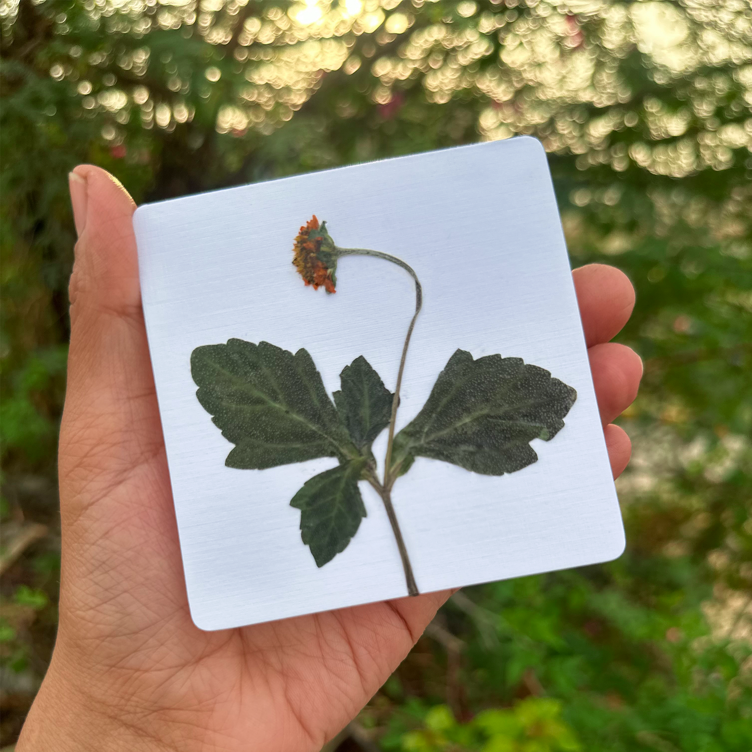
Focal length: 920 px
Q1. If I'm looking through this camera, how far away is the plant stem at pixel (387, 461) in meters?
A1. 0.202m

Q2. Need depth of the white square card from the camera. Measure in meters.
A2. 0.206m

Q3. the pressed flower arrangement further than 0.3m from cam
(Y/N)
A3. N

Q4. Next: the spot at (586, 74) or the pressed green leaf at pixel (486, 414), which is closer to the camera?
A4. the pressed green leaf at pixel (486, 414)

